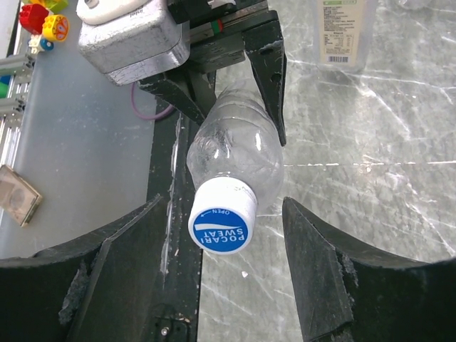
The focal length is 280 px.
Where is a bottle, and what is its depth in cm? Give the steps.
Pixel: (344, 21)
Edge pixels: (314, 35), (372, 35)
Apparent size = 372 - 314 = 58 px
True size ~ 7.7 cm
Depth = focal length * true size / apparent size = 280 * 7.7 / 58 = 37.2 cm
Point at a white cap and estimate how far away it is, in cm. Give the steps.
Pixel: (224, 210)
Edge pixels: (214, 252), (232, 178)
Apparent size = sqrt((232 - 214)**2 + (252 - 178)**2) = 76 px
True size ~ 3.6 cm
Depth = focal length * true size / apparent size = 280 * 3.6 / 76 = 13.3 cm
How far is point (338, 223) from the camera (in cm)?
40.6
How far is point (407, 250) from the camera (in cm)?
37.2
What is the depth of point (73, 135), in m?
0.612
